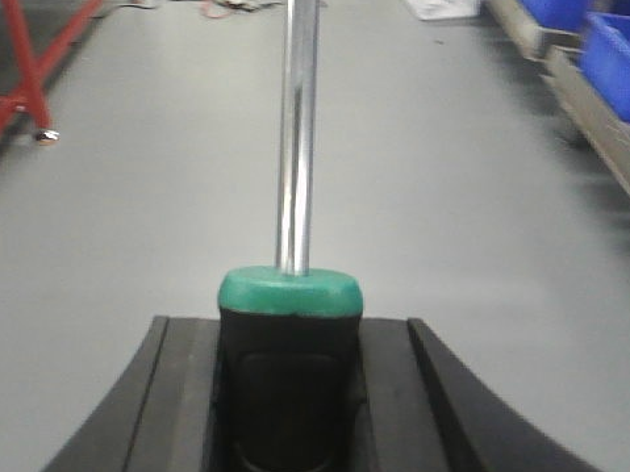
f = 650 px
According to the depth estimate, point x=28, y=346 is 1.52m from the camera.
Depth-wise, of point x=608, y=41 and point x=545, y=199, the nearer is point x=608, y=41.
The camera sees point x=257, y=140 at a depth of 2.25m.
